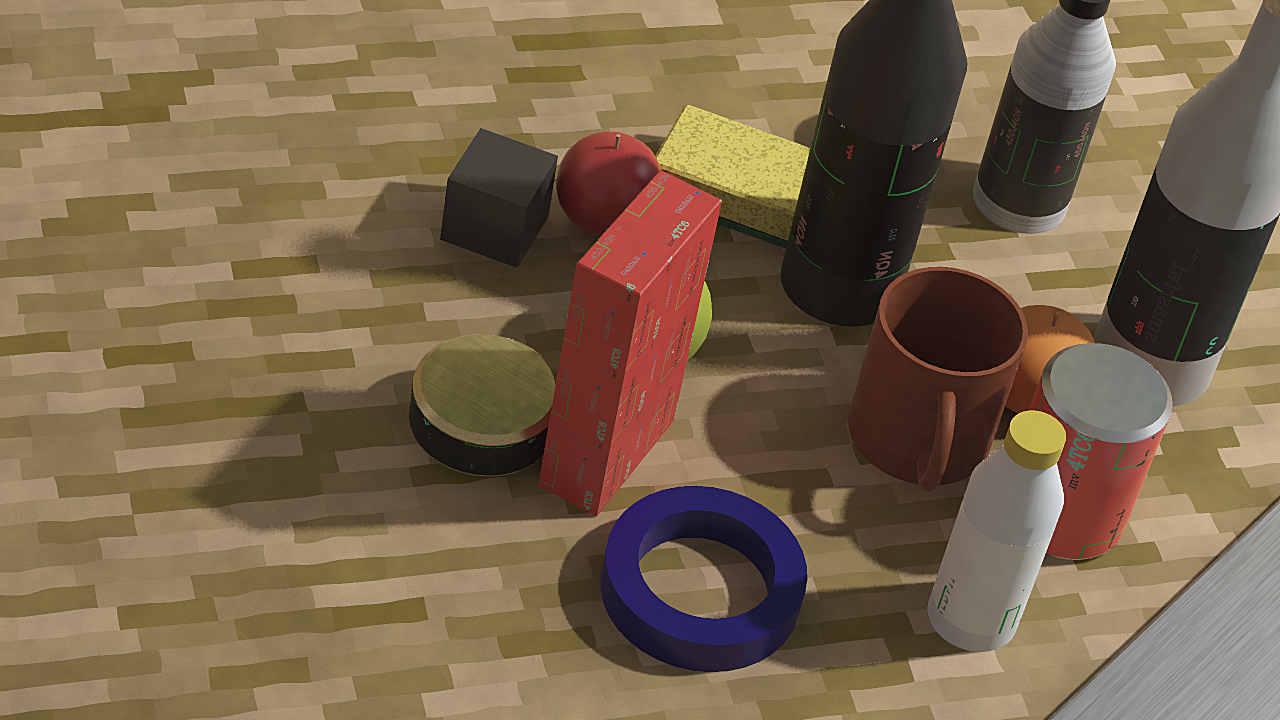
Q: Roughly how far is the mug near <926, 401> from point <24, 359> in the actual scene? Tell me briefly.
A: Straight-line distance, the mug near <926, 401> to point <24, 359>: 0.51 m.
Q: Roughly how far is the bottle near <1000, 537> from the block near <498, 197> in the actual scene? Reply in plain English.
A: Straight-line distance, the bottle near <1000, 537> to the block near <498, 197>: 0.38 m.
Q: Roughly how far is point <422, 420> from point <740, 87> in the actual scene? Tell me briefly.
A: Straight-line distance, point <422, 420> to point <740, 87>: 0.39 m.
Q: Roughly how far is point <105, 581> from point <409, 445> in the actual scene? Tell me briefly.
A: Straight-line distance, point <105, 581> to point <409, 445>: 0.20 m.
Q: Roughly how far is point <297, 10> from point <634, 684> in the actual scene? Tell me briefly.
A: Straight-line distance, point <297, 10> to point <634, 684>: 0.57 m.
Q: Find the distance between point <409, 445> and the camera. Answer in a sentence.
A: Relative to the camera, point <409, 445> sits at a depth of 1.63 m.
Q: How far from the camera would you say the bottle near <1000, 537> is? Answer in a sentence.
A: By my estimate, the bottle near <1000, 537> is 1.52 m from the camera.
